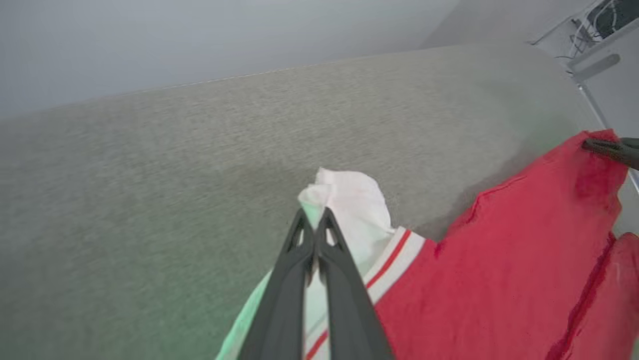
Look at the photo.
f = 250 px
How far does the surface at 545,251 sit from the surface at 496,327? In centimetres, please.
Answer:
10 cm
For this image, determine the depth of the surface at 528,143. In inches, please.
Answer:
Looks like 13 in.
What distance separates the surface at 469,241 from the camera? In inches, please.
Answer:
The camera is 8 in from the surface at 469,241.
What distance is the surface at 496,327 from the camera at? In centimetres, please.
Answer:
That's 19 cm.
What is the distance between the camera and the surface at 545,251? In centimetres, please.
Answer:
That's 23 cm.
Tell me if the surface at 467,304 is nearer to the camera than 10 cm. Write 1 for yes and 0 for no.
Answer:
0
